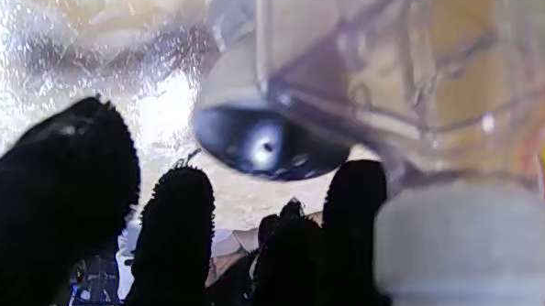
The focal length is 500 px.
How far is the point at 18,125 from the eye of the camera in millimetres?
378

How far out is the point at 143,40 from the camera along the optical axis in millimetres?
263

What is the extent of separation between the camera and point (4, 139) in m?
0.406

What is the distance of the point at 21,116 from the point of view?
362 millimetres

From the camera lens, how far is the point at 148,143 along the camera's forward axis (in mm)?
417

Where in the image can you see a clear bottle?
[452, 38]
